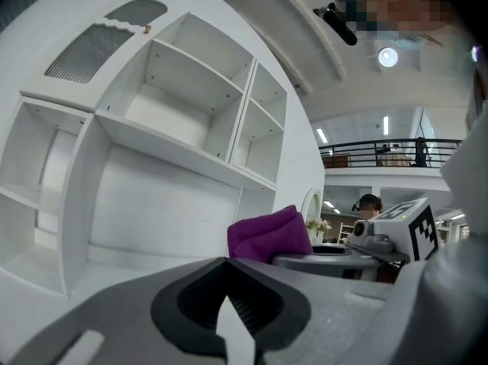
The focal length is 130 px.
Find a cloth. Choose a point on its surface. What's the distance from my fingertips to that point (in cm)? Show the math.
Where the fingertips would meet: at (234, 253), depth ≈ 11.0 cm
Cloth: at (268, 234), depth ≈ 11.5 cm
Ahead = object depth - fingertip depth = 11.5 - 11.0 = 0.5 cm
Right of the fingertips ≈ 3.2 cm
Down from the fingertips ≈ -1.6 cm
Straight-line distance = sqrt(ahead^2 + right^2 + down^2) = sqrt(0.5^2 + 3.2^2 + (-1.6)^2) = 3.6 cm
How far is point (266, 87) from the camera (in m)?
0.631
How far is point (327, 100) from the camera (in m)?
3.281
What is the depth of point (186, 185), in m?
0.599
